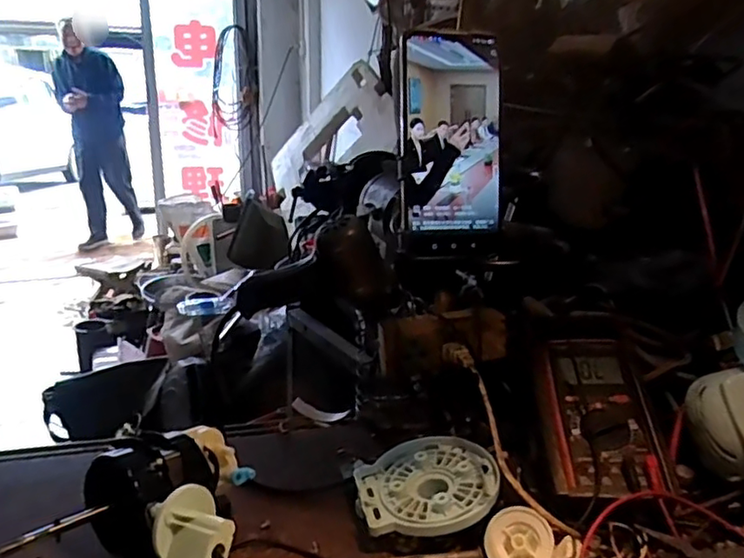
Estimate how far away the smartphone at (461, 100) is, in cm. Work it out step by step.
Opposite edges: (448, 32), (447, 253)
Actual size across the view ≈ 16.2 cm
Size in pixels = √((448 - 447)² + (253 - 32)²) = 221 px
Focal length ≈ 610 px
Distance = focal length · actual size / size in pixels = 610 · 16.2 / 221 = 44.7 cm
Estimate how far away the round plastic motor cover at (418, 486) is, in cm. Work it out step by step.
Opposite edges: (355, 484), (500, 484)
Actual size across the view ≈ 13.1 cm
Size in pixels = 500 - 355 = 145 px
Distance = focal length · actual size / size in pixels = 610 · 13.1 / 145 = 55.1 cm
